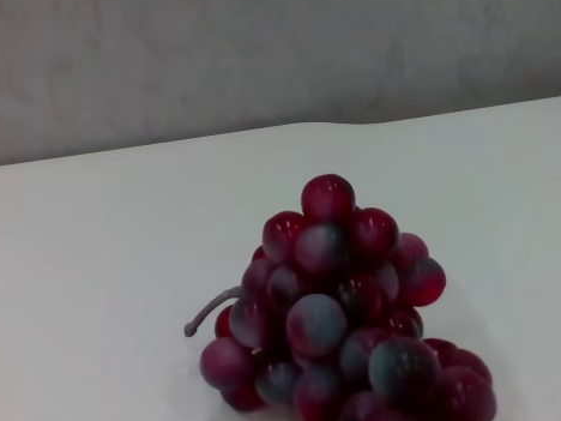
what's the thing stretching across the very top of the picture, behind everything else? a plain grey surface
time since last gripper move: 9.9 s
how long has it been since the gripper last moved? it's been 9.9 s since the gripper last moved.
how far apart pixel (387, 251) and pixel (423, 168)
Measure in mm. 201
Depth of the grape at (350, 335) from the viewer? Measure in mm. 222
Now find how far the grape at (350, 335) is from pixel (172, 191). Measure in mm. 233
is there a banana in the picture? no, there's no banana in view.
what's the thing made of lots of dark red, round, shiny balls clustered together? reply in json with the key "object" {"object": "bunch of grapes"}
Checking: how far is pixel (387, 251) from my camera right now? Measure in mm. 232
